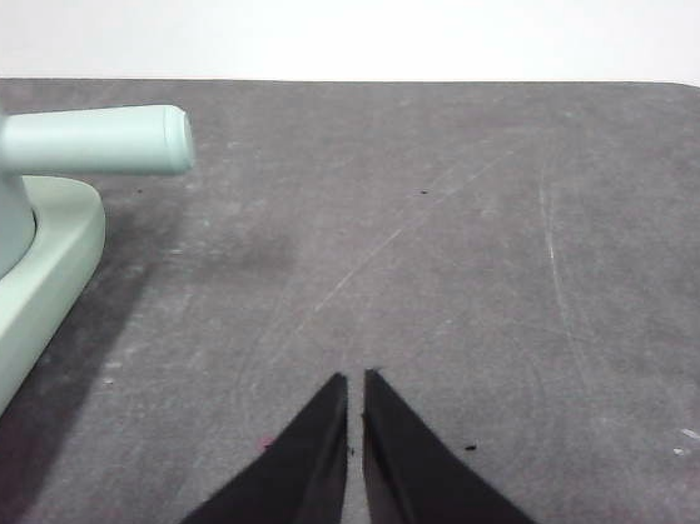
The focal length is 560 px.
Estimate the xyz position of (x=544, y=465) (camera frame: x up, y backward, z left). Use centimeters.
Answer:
(-8.7, -24.3, -8.3)

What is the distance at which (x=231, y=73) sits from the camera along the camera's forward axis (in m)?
0.686

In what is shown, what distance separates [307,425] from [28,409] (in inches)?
8.85

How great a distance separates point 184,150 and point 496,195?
26.9cm

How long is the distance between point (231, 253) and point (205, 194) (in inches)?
3.55

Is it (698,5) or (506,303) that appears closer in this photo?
(506,303)

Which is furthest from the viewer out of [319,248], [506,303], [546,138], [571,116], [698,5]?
[698,5]

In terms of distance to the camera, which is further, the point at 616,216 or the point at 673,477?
the point at 616,216

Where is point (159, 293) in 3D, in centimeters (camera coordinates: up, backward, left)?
(-1.9, -33.9, 11.4)

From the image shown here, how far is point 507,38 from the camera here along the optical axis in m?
0.664

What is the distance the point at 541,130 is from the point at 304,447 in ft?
1.745

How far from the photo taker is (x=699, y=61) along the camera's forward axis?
0.677 metres

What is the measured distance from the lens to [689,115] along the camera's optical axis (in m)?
0.596

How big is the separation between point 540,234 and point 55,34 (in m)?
0.600

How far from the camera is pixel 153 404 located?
269 mm

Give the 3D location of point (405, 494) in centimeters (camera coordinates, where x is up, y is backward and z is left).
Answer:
(-3.1, -7.6, -0.7)

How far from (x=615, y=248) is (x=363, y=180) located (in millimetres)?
196

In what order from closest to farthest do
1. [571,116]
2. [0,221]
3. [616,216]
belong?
[0,221] < [616,216] < [571,116]

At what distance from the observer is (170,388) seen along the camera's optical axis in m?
0.277

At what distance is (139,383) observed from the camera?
27.9cm

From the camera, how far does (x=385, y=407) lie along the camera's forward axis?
0.103 m

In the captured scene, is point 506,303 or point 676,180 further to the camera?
point 676,180

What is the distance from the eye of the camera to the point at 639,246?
38.6 cm
